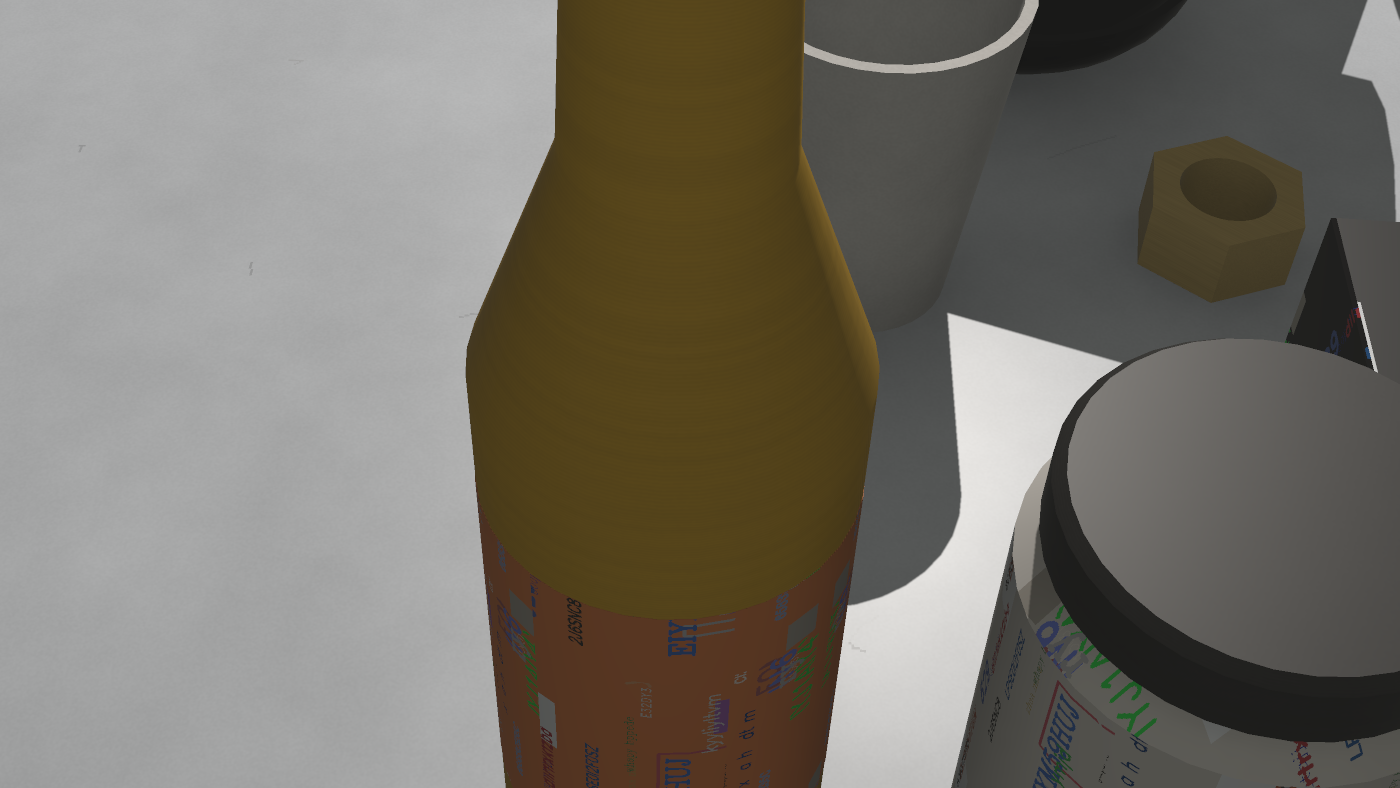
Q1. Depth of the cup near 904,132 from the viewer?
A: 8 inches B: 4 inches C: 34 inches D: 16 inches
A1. D

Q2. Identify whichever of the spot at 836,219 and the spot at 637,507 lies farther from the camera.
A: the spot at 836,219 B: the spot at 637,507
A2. A

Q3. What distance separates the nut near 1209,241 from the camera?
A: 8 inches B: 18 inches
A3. B

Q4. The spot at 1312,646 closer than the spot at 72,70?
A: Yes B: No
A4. A

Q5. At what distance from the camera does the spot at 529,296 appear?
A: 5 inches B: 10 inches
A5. B

